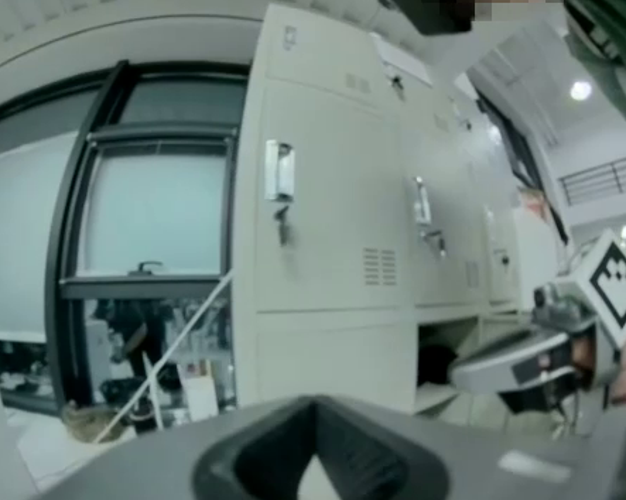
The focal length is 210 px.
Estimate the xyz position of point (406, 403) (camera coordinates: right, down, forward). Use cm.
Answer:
(17.4, 27.5, 30.6)

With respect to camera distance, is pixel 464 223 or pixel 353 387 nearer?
pixel 353 387

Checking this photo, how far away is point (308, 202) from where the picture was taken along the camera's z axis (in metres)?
0.330

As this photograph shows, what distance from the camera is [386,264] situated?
0.353 metres

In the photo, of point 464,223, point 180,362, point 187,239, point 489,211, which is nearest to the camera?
point 464,223

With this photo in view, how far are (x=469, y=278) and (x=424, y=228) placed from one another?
0.181 meters

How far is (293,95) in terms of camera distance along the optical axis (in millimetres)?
378

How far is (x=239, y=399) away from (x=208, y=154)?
1219mm

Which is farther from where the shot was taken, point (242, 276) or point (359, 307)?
point (359, 307)

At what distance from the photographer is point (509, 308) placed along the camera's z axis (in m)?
0.493

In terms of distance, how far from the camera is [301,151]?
0.350 m

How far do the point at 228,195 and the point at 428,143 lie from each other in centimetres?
88.5

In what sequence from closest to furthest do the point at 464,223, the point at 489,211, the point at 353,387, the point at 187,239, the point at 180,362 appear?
the point at 353,387
the point at 464,223
the point at 489,211
the point at 180,362
the point at 187,239

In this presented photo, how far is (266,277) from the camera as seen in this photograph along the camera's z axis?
282mm

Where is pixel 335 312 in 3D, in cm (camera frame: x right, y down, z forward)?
(3.4, 9.2, 30.2)

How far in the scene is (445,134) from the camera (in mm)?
539

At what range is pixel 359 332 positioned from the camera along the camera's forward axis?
0.308 meters

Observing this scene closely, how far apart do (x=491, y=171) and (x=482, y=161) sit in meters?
0.054

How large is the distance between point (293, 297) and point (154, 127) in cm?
129.5

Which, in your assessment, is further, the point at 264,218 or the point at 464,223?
the point at 464,223

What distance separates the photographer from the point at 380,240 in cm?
36.0

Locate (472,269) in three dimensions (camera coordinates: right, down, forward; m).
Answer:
(0.385, 0.033, 0.444)

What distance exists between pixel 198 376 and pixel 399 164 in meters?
1.088
